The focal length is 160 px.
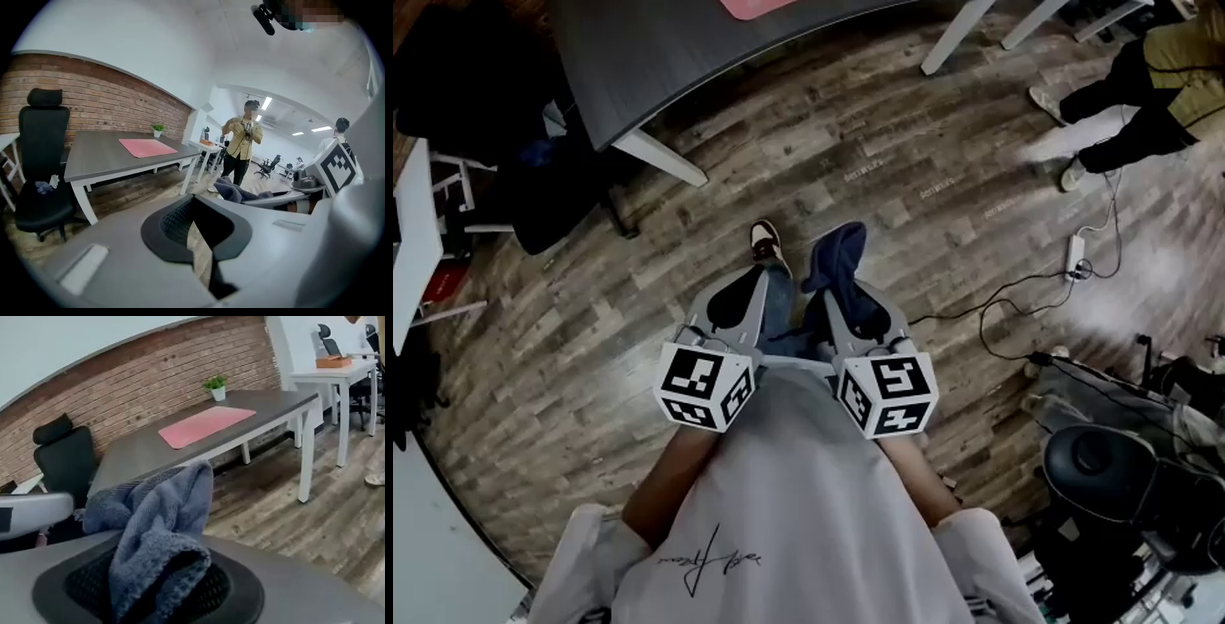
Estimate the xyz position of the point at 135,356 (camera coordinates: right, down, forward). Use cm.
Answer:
(-39.9, -85.9, 100.8)

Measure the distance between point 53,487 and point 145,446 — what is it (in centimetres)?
83.2

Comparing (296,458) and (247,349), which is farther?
(296,458)

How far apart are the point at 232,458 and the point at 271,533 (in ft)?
2.888

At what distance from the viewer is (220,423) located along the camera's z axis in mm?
795

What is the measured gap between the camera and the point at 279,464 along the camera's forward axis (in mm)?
1575

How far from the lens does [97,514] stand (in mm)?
104

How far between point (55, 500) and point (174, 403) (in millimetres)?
1291

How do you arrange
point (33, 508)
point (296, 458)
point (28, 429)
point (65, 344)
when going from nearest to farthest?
point (33, 508), point (65, 344), point (28, 429), point (296, 458)

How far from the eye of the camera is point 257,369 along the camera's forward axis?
1.408 meters

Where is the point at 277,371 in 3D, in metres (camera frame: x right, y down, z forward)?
(0.933, -0.967, 1.497)

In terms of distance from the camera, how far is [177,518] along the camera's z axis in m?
0.115

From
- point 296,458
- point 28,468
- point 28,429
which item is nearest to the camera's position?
point 28,429

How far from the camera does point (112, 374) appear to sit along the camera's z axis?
100.0 cm

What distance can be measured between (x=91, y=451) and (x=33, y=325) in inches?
41.98

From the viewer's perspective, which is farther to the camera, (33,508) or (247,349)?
(247,349)

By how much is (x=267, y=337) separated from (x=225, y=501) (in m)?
1.622

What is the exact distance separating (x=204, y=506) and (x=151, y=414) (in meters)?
1.254

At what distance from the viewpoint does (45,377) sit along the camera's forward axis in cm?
72.0

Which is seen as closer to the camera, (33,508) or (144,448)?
(33,508)

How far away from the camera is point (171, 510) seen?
11.3cm

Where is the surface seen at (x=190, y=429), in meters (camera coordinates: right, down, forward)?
(-0.004, -0.208, 0.839)

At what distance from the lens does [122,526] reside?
10.5 centimetres
